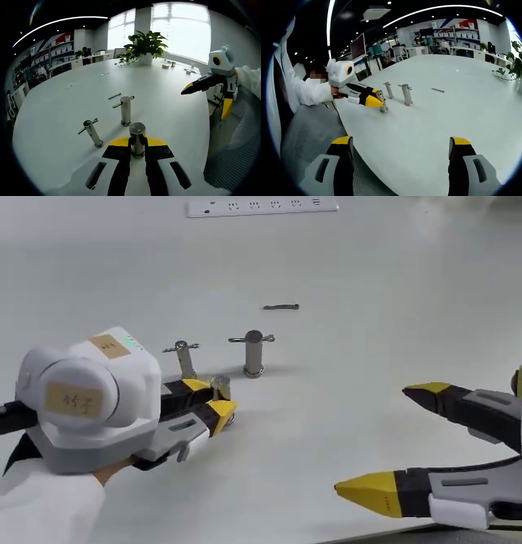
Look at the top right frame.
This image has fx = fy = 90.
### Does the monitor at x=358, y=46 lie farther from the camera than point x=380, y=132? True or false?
True

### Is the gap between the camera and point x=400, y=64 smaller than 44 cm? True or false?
False

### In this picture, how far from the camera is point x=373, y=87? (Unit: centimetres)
45.9 cm

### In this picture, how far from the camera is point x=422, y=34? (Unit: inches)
113.1 in

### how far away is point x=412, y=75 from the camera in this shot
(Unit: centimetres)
46.1 cm

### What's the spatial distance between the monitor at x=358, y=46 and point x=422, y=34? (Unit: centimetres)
350.6 cm

